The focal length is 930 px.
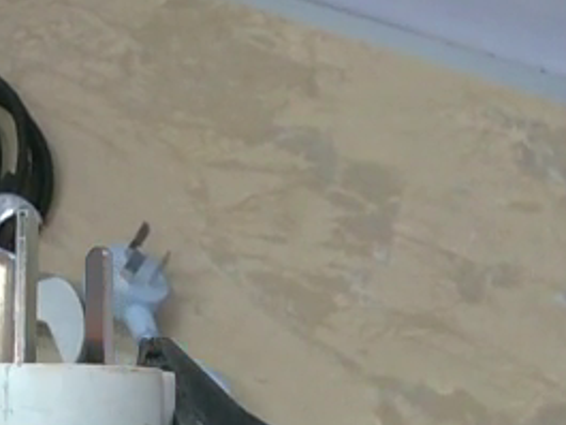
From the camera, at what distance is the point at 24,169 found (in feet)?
1.470

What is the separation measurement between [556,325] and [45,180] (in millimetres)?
238

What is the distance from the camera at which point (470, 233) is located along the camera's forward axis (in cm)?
45.6

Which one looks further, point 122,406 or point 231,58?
point 231,58

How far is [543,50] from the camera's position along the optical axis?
52.4 centimetres

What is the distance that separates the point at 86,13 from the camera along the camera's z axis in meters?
0.540

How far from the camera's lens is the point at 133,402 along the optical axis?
98 millimetres

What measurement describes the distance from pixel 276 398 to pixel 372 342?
4.9 cm

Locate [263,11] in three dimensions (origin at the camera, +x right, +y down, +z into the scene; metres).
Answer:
(-0.013, -0.115, 0.542)

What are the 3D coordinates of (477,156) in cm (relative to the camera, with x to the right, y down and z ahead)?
(9.0, -2.7, 48.3)

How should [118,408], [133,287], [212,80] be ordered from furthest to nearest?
1. [212,80]
2. [133,287]
3. [118,408]

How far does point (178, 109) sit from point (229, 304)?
0.123 meters

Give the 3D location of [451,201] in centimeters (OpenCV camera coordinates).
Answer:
(7.5, -0.5, 46.7)

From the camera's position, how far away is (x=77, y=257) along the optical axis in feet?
1.443

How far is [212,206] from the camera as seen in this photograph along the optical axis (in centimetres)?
46.1

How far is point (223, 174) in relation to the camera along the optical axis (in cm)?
47.2

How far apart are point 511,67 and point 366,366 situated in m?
0.193

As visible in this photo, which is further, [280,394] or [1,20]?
[1,20]

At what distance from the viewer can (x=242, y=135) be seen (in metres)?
0.487

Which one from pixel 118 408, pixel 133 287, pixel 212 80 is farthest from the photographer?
pixel 212 80

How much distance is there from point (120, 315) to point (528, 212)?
0.641ft

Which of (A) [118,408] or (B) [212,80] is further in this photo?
(B) [212,80]

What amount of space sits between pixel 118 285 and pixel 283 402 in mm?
85
